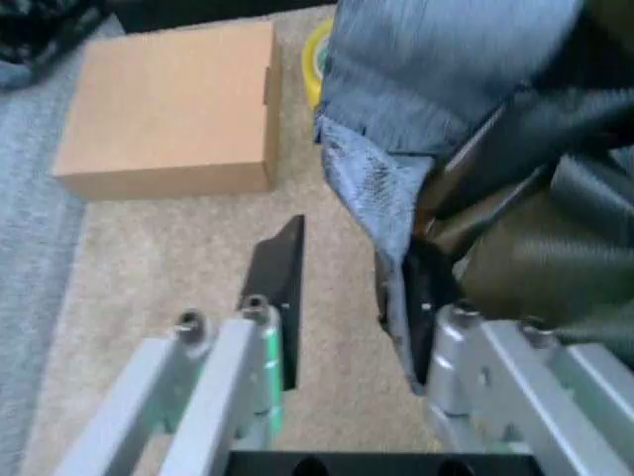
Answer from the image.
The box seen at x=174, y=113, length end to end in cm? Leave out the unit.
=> 29.8
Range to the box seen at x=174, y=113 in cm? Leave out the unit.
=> 42.6
